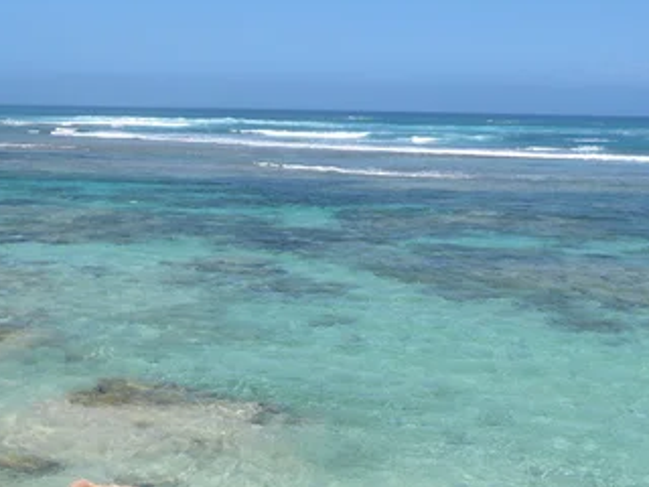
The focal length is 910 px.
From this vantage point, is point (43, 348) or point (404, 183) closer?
point (43, 348)

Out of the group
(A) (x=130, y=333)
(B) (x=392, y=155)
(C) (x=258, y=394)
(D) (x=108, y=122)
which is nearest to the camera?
(C) (x=258, y=394)

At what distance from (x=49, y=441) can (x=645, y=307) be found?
759cm

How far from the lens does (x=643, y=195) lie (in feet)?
80.4

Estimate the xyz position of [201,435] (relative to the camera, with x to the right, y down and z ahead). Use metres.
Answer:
(-0.90, 1.40, 6.77)

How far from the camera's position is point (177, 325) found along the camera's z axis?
9.70 meters

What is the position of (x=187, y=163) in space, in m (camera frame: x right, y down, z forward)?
(-4.93, -2.88, 32.51)

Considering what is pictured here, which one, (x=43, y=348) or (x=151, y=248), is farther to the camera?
(x=151, y=248)

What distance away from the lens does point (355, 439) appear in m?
6.88

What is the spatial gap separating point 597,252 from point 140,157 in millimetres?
23252

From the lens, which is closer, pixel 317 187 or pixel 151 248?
pixel 151 248

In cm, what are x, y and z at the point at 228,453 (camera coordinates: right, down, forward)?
(-68, 146, 648)

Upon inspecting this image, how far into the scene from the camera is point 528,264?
13.8m

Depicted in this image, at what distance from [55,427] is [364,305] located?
4.97 metres

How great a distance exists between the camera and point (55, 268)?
12.4 meters

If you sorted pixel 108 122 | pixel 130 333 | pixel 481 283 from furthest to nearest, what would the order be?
1. pixel 108 122
2. pixel 481 283
3. pixel 130 333

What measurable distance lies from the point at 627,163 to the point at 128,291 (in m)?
30.6

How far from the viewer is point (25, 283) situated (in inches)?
452

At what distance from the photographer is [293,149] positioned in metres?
43.2

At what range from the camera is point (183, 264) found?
514 inches

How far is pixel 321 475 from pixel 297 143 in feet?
142

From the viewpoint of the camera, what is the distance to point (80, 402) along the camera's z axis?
23.9 feet

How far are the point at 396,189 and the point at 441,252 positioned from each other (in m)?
10.1
